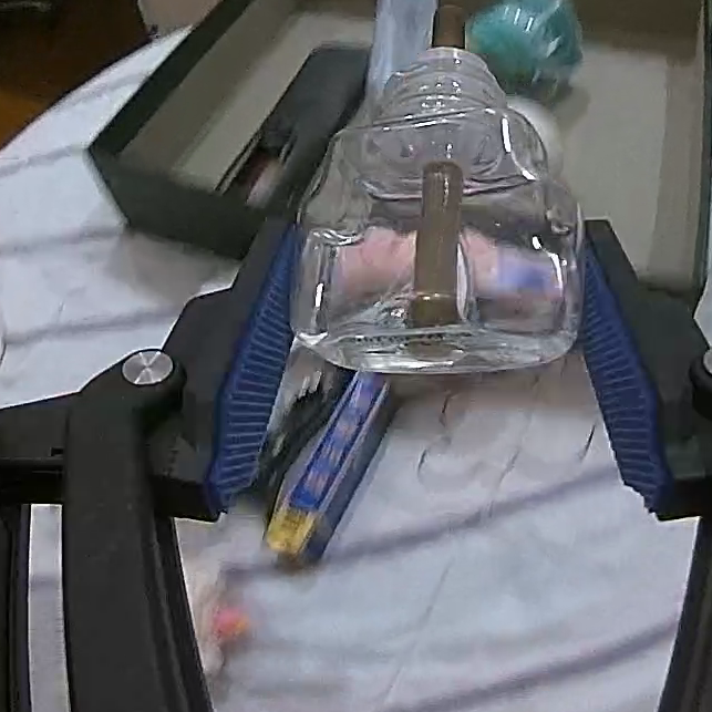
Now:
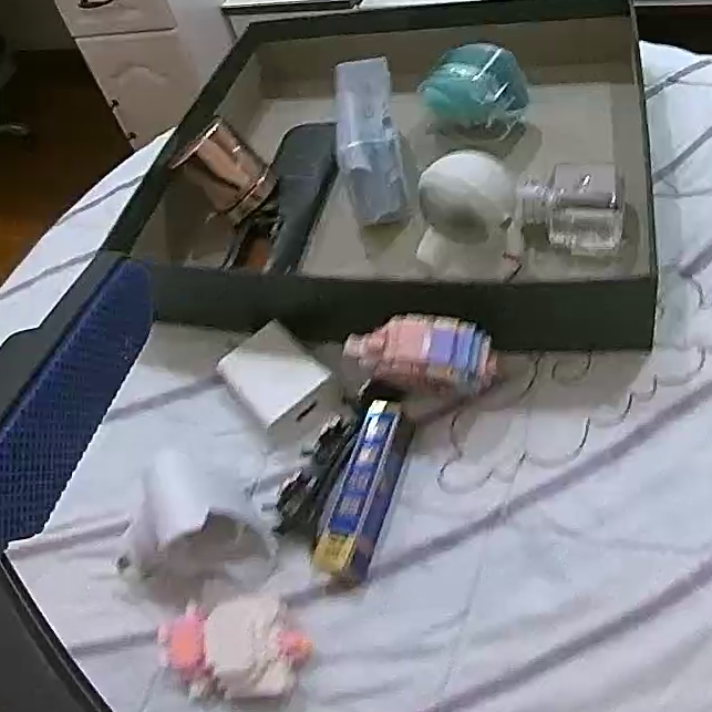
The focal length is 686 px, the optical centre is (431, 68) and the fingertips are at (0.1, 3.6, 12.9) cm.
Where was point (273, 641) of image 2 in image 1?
[207, 616]
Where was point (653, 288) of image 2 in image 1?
[696, 291]
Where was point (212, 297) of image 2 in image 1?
[201, 214]
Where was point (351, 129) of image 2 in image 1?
[387, 56]
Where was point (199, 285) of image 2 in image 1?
[190, 198]
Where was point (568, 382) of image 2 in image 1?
[580, 380]
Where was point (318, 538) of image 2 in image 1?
[274, 510]
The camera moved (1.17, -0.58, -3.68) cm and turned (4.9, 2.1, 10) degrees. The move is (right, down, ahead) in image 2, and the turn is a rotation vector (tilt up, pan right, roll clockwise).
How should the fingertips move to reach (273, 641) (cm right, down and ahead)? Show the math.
In image 1: (207, 616)
Lens distortion: large, but it has little effect on this depth
With the camera's turn undone = (207, 616) rotated by (-4.9, -2.1, -10) degrees = (273, 763)
Parallax in y = 763 - 641 = 122 px
Pixels from centre = 763 - 68 = 695 px
Depth = (focal length * move down - pixels from centre * move ahead) / parallax = (686 * (-0.58) - 695 * (-3.68)) / 122 = (-397.88 - (-2557.6)) / 122 = 2159.72 / 122 = 17.7 cm
Right of the camera: about -5.7 cm
Down from the camera: about 20.7 cm
From the fingertips = (right, down, depth) - fingertips = (-5.7, 20.7, 17.7) - (0.1, 3.6, 12.9) = (-5.8, 17.1, 4.8) cm
Between the fingers? no
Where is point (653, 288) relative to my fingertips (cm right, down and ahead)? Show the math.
In image 1: (696, 291)
Lens distortion: too large to triangulate
Depth: about 25.3 cm
Right of the camera: about 8.9 cm
Down from the camera: about 8.8 cm
From the fingertips = (right, down, depth) - fingertips = (8.9, 8.8, 25.3) - (0.1, 3.6, 12.9) = (8.8, 5.2, 12.4) cm
Between the fingers? no
